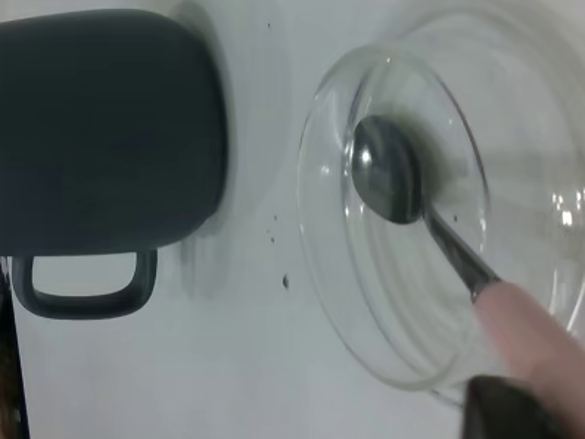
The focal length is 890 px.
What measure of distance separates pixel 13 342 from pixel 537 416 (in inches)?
54.14

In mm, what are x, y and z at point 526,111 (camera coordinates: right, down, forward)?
(47, -22, 184)

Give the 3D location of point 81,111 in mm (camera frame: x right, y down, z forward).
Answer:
(-71, -36, 297)

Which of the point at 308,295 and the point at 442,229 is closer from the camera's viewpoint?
the point at 442,229

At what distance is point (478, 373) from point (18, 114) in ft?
0.553

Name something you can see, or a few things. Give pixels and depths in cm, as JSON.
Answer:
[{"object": "lid", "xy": [345, 276], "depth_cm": 26.0}]

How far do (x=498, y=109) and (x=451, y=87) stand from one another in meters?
0.015

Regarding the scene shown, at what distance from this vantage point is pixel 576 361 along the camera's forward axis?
0.118m

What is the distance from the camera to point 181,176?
31.8 cm

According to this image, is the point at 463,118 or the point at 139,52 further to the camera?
the point at 139,52

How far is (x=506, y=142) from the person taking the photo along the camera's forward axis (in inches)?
7.52

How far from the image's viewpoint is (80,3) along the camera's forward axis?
50.5cm

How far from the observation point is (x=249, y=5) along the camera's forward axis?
11.73 inches

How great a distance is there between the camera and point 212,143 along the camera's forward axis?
1.051ft

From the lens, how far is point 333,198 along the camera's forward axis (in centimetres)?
26.0

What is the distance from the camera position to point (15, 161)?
0.288 metres

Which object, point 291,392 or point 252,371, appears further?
point 252,371

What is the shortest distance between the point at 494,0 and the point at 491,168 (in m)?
0.035
